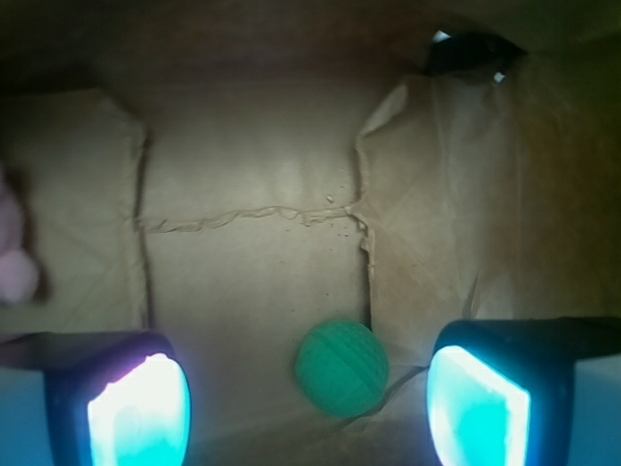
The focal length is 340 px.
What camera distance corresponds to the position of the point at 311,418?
0.496 feet

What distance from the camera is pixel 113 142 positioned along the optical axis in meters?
0.14

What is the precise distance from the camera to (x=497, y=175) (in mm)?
162

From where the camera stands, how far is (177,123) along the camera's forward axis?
0.489 feet

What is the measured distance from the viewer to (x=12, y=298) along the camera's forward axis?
11.7cm

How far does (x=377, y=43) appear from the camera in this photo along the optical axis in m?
0.16

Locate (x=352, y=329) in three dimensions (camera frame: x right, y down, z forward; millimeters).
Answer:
(18, 40, 139)

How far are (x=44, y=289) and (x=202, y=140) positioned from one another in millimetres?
93

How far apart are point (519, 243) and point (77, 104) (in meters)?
0.21

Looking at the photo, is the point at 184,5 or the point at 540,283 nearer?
the point at 184,5

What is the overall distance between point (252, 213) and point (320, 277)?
4.4 cm

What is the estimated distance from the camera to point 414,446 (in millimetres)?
158

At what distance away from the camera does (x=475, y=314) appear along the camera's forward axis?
0.17 meters

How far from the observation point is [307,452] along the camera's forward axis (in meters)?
0.15

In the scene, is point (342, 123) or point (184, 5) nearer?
point (184, 5)

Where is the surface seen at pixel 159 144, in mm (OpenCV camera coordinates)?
(-67, -40, 147)

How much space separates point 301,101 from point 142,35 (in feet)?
0.24

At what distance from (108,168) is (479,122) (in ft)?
0.57

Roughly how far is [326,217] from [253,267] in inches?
1.65

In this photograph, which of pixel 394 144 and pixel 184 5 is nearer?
pixel 184 5

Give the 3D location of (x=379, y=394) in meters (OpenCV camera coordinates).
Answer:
(0.028, 0.064, 0.133)
